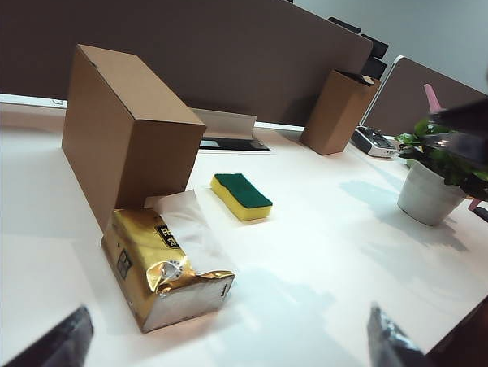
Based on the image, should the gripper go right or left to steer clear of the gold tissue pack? right
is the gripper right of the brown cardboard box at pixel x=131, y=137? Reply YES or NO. YES
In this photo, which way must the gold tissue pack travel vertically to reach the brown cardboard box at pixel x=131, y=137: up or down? up
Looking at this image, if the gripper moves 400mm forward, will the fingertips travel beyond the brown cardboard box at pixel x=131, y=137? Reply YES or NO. YES
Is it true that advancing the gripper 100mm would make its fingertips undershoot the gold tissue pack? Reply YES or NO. YES
